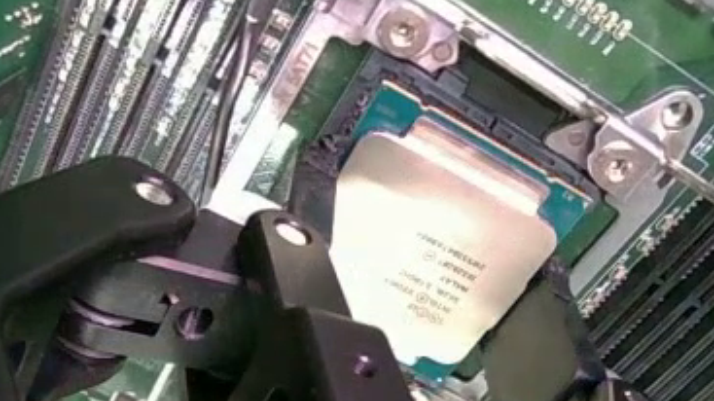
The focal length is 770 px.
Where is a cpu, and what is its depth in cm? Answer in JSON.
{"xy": [458, 246], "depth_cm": 14.6}
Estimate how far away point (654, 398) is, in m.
0.175
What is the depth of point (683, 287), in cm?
15.9
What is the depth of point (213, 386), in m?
0.113
